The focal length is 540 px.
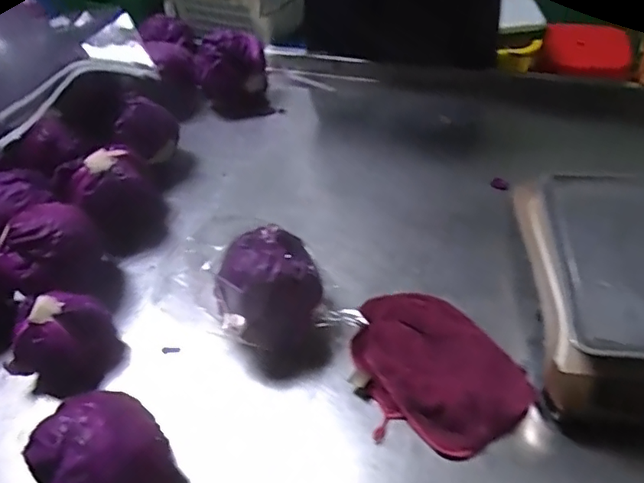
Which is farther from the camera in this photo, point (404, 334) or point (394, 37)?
point (394, 37)

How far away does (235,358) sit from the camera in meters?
0.626

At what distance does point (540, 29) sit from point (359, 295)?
1.102m

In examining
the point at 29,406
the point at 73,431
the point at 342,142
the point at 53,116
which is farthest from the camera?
the point at 342,142

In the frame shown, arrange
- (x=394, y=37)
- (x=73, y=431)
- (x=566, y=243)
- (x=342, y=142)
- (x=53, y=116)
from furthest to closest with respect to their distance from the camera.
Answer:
(x=394, y=37) → (x=342, y=142) → (x=53, y=116) → (x=566, y=243) → (x=73, y=431)

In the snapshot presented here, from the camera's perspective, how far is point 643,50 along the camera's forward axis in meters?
1.545

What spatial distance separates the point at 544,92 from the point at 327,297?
56.2cm

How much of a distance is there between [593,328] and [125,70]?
0.662 meters

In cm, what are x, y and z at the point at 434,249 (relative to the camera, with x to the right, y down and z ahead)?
(15.3, 1.1, 73.9)

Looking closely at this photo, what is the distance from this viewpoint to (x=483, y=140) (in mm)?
921

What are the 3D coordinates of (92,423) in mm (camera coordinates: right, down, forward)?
(-202, 160, 477)

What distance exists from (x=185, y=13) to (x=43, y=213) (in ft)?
6.035

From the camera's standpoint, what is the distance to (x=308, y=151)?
0.883 meters

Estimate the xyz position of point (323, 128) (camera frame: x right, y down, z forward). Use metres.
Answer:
(0.002, -0.195, 0.930)

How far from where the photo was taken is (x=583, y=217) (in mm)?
558

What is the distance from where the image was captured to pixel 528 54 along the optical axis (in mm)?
1478

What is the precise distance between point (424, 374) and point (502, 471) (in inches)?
4.29

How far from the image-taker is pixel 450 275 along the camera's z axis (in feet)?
2.304

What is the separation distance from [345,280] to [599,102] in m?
0.555

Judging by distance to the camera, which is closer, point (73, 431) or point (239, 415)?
point (73, 431)

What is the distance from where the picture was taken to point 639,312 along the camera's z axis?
1.586 feet

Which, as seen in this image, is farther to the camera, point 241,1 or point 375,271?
point 241,1

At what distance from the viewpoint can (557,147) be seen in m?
0.890
